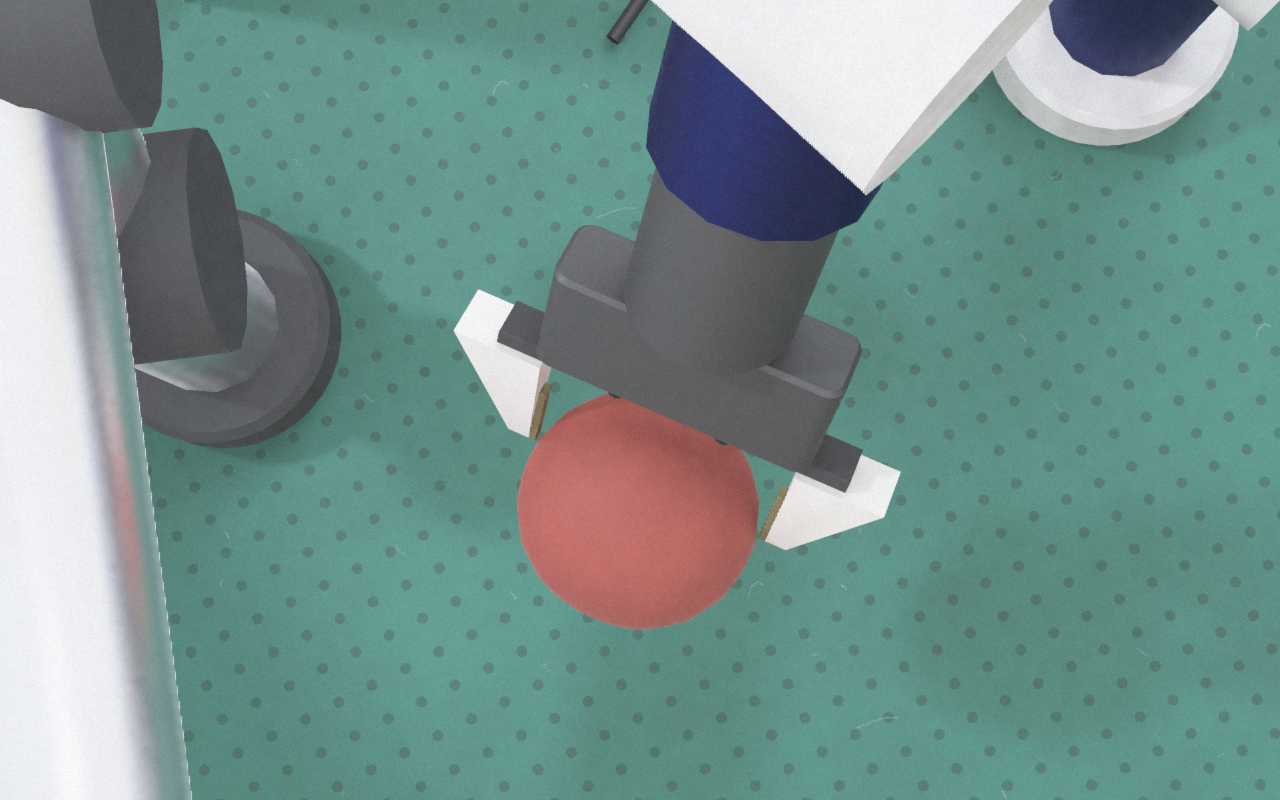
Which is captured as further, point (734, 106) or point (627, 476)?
point (627, 476)

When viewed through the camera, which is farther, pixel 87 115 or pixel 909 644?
pixel 909 644

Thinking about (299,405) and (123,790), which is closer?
(123,790)

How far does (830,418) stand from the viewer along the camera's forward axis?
1.606 ft

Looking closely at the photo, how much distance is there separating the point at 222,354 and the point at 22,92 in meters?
0.20

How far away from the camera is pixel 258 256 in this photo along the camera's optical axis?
2.406 ft

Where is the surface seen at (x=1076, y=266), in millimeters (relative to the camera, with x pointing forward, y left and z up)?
(764, -188, 58)

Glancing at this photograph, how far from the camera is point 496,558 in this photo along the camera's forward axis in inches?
29.67

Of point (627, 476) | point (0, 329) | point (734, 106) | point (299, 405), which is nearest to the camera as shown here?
point (734, 106)

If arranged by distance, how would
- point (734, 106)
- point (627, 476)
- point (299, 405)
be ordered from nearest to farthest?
1. point (734, 106)
2. point (627, 476)
3. point (299, 405)

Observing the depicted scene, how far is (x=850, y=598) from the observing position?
750 mm

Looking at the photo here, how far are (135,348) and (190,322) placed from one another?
0.074ft

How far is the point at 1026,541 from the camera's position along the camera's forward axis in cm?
75.1

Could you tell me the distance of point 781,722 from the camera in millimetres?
744

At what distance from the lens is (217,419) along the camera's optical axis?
2.383 feet

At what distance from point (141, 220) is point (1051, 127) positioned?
397 mm

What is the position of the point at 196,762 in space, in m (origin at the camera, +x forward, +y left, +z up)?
(0.746, 0.187, -0.153)

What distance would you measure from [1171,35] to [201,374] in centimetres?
39.7

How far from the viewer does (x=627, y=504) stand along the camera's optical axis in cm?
53.0

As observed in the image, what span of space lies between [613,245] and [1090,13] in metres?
0.29

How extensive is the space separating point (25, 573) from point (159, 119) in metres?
0.33

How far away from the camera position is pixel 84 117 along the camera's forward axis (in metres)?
0.50

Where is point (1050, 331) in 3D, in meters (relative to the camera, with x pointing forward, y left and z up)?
(0.761, -0.177, 0.029)
